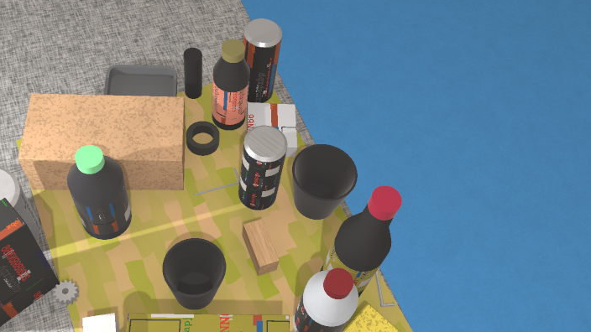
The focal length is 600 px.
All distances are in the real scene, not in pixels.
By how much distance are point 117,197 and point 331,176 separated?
292mm

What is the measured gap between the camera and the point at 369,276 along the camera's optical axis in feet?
2.265

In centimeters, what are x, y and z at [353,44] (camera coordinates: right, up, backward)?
(21.1, 44.6, -220.1)

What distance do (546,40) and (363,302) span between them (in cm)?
192.9

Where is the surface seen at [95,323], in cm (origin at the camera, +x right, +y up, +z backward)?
(-22.5, -17.7, -67.0)

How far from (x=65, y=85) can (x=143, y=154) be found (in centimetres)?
22.8

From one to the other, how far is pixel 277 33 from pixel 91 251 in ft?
1.237

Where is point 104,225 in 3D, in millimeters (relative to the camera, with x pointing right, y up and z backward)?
(-236, -74, -735)

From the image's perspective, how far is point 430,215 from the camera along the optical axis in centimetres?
186.5

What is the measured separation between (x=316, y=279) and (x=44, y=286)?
12.75 inches

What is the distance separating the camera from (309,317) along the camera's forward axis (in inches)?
26.25

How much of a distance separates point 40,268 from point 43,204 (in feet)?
0.447

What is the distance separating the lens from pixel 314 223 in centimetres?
82.1

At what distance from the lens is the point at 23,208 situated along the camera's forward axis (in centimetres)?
68.8

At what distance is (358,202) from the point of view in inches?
73.03

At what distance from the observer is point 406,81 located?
7.025ft

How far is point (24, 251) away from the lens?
0.621 meters

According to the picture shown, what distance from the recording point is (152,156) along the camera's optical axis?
29.61 inches
